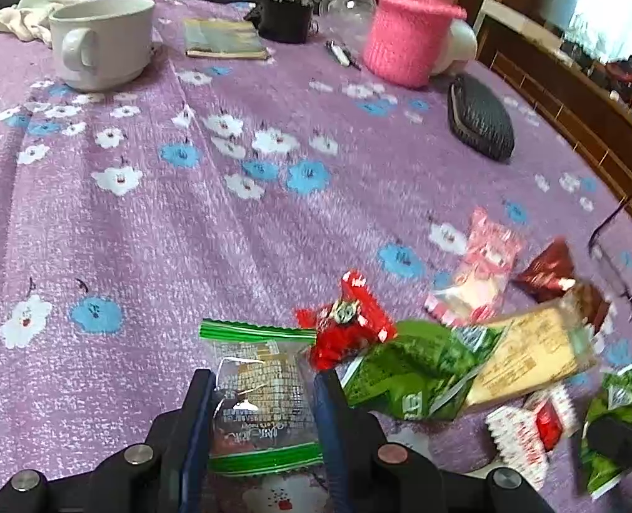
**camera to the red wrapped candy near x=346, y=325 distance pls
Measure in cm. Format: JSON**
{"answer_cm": 13.6}

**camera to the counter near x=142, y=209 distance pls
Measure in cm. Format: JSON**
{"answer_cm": 17.2}

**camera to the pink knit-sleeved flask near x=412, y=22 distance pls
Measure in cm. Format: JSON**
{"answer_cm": 32.7}

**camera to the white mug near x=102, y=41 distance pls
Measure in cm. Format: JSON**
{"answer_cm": 20.7}

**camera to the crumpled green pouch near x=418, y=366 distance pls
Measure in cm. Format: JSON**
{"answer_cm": 12.5}

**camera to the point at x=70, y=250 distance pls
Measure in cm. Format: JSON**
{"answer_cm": 14.4}

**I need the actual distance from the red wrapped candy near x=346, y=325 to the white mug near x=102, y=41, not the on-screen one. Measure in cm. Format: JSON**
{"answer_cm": 24.6}

